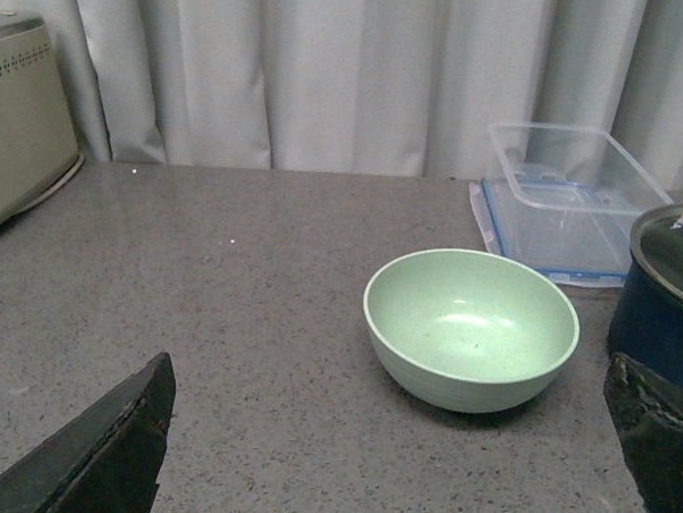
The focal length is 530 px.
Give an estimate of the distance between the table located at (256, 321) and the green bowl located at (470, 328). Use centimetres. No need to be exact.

Approximately 16 centimetres.

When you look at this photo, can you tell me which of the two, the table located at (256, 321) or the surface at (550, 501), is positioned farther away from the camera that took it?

The more distant is the table located at (256, 321).

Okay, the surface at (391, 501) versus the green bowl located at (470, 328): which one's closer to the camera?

The nearer one is the surface at (391, 501).

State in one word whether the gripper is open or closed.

Open

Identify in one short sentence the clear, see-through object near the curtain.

It is an empty transparent plastic container.

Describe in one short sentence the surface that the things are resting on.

They are resting on a speckled grey-brown tabletop or counter.

